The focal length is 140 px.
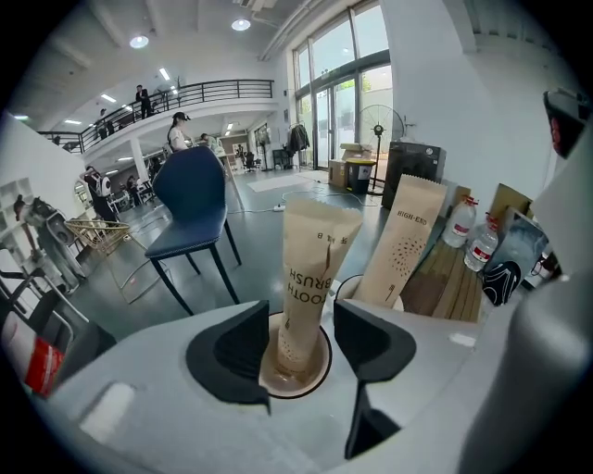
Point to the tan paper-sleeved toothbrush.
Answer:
(311, 268)

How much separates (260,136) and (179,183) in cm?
598.1

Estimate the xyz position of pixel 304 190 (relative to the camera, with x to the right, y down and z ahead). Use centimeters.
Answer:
(10.3, -77.4, 248.0)

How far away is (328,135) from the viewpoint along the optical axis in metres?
3.281

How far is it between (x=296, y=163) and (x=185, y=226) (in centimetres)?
483.2

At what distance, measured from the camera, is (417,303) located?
735mm

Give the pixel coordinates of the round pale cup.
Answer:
(296,393)

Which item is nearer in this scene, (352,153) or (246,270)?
(246,270)

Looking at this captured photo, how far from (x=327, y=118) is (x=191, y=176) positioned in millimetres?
3941

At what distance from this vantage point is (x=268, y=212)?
1.741 m

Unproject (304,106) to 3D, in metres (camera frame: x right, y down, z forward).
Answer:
(0.180, -4.026, 3.560)

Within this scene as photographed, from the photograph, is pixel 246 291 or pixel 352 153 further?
pixel 352 153

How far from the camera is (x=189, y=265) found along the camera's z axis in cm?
97.2

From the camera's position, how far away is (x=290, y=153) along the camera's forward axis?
4.212 metres

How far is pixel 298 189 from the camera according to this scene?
2.525m

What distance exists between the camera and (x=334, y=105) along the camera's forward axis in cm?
273.5

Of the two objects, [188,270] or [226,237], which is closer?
[188,270]

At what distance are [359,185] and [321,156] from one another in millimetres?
2347

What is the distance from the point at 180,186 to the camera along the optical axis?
654 millimetres
